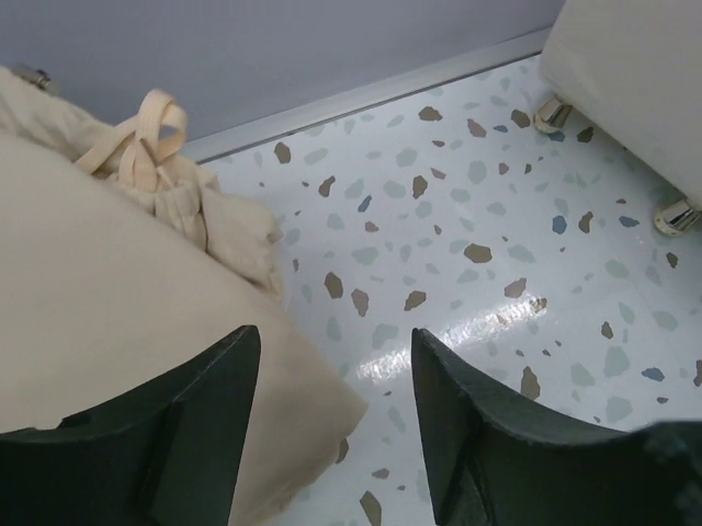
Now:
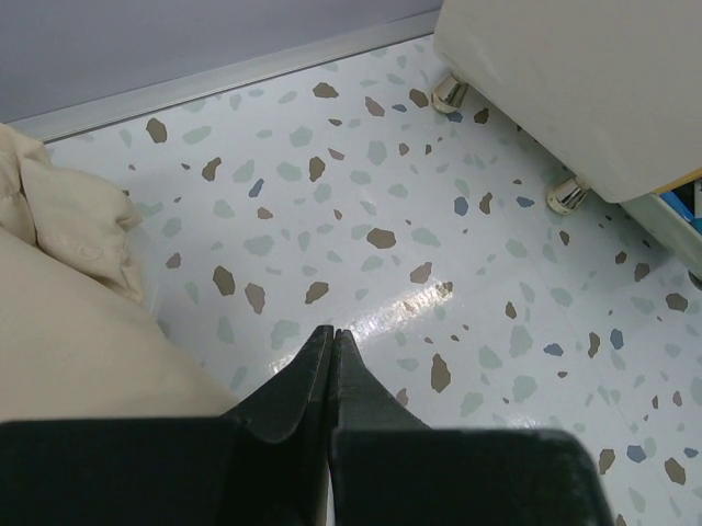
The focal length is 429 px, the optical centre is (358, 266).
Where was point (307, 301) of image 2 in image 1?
[406, 308]
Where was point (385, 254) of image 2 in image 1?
[481, 269]
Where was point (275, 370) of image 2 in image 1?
[376, 368]
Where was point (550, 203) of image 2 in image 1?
[656, 223]
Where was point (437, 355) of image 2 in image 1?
[527, 368]
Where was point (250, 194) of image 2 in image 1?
[359, 209]
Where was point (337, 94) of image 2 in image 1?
[441, 117]
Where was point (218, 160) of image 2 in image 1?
[333, 178]
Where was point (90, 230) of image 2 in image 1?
[248, 243]
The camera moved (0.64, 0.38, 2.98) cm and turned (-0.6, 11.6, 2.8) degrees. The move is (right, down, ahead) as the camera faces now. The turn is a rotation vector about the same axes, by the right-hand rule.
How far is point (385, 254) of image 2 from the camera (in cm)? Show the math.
Match in image 1: (481, 269)
Lens distortion: small
With the camera's turn undone = (481, 269) rotated by (0.6, -11.6, -2.8) degrees = (391, 261)
Disparity in y = 261 - 254 = 7 px, too small to triangulate
Depth: about 30.7 cm
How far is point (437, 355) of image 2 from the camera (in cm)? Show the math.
Match in image 1: (527, 368)
Lens distortion: small
With the camera's turn undone = (527, 368) rotated by (0.6, -11.6, -2.8) degrees = (437, 352)
Disparity in y = 352 - 355 = -3 px, too small to triangulate
Depth: about 29.4 cm
